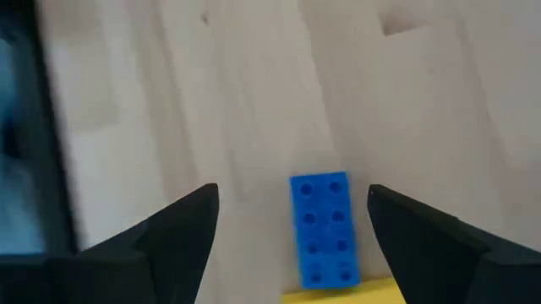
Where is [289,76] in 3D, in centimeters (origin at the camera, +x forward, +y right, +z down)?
(18.1, 1.3, -4.9)

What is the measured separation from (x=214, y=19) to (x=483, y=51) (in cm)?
17.7

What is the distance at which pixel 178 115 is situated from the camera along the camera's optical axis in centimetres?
18.6

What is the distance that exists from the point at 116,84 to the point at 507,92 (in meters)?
0.257

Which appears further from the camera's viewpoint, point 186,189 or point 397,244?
point 186,189

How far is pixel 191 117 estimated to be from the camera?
0.185 metres

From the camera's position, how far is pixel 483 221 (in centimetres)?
16.3

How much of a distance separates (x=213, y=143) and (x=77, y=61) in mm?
119

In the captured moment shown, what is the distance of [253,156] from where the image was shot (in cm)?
17.9

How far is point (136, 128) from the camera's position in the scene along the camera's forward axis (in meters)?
0.188

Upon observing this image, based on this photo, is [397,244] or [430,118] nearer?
[397,244]

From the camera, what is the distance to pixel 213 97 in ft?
0.606

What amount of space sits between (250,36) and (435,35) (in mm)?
120

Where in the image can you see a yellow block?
(347,295)

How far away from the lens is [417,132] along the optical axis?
0.170 m

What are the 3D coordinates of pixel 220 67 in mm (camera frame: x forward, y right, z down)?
(186, -33, -56)

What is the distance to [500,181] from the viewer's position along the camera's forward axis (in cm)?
16.4

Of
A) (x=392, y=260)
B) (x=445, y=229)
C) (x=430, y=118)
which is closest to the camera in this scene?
(x=445, y=229)
